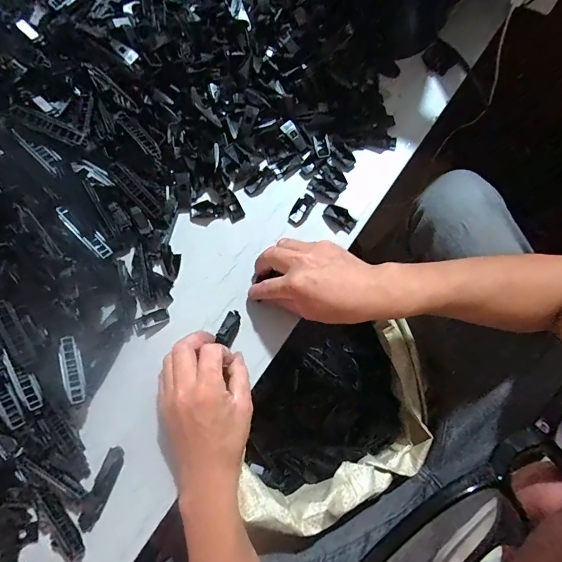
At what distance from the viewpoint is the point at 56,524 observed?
0.390 m

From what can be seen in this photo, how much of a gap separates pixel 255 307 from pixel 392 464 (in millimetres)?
299

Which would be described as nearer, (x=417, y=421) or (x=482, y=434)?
(x=482, y=434)

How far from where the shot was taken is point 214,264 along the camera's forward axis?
1.520 ft

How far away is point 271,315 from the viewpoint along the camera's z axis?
447mm

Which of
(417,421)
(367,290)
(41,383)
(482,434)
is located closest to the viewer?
(367,290)

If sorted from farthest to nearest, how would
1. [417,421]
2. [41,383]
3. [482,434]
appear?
[417,421] > [482,434] > [41,383]

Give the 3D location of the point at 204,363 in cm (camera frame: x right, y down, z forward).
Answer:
(-7.5, 8.1, 37.0)

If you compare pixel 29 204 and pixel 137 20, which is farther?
pixel 137 20

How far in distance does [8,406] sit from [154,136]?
34.7cm

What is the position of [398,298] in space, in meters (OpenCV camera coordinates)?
(0.119, 0.017, 0.374)

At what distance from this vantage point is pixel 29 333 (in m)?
0.415

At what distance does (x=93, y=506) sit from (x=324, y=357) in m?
0.333

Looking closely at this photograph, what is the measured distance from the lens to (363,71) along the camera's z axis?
0.522 metres

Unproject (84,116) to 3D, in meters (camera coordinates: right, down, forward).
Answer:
(-0.235, -0.197, 0.451)

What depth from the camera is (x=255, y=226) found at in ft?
1.549

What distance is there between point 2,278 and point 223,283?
235mm

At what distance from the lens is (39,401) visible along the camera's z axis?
1.344 ft

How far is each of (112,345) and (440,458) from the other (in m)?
0.449

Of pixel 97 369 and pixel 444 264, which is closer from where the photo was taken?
pixel 444 264

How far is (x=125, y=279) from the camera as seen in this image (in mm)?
448

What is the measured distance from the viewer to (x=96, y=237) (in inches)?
17.08

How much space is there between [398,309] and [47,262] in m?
0.384
